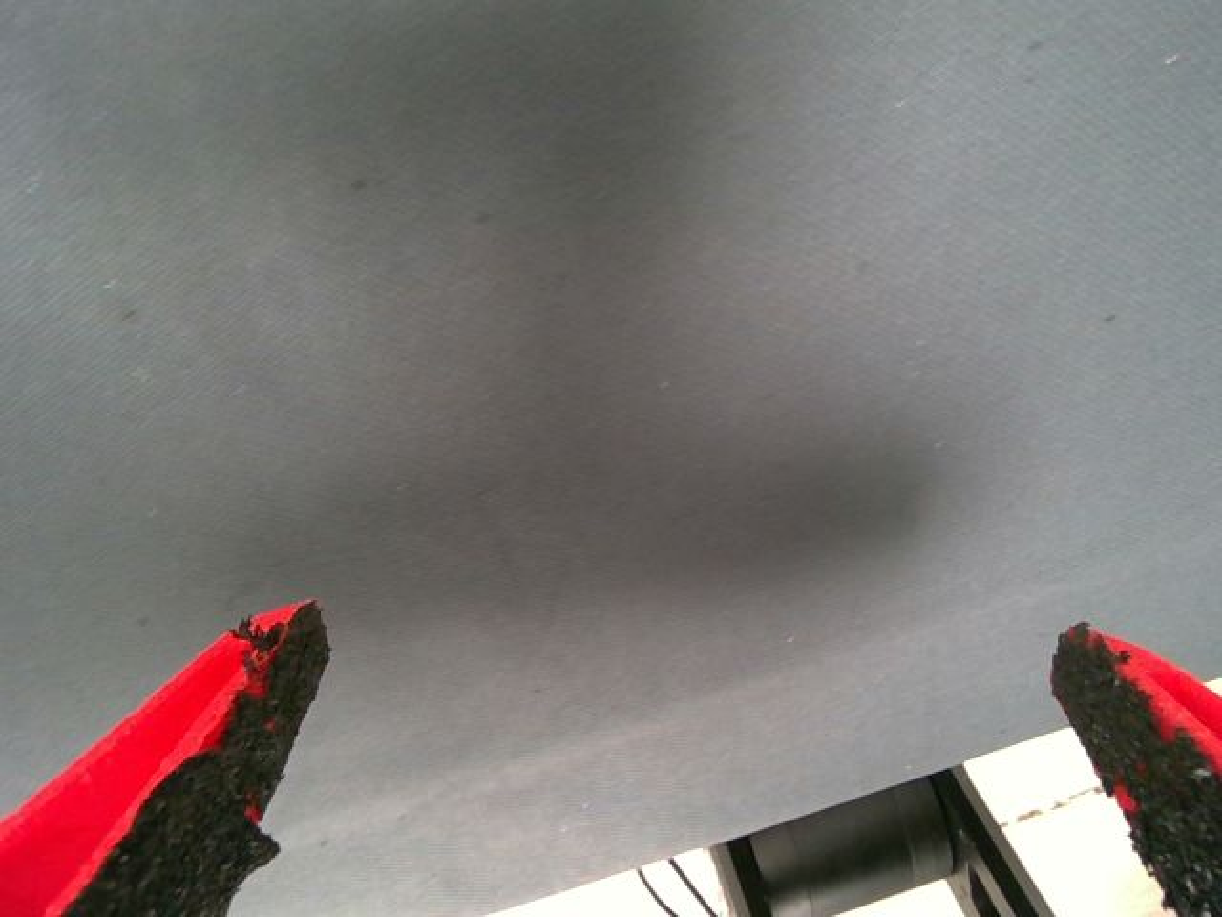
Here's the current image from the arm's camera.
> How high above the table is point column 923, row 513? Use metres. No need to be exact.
0.00 metres
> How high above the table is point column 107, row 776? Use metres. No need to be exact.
0.05 metres
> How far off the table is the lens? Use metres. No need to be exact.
0.10 metres
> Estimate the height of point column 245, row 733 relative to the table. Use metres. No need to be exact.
0.05 metres
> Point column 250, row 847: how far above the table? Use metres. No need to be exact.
0.05 metres
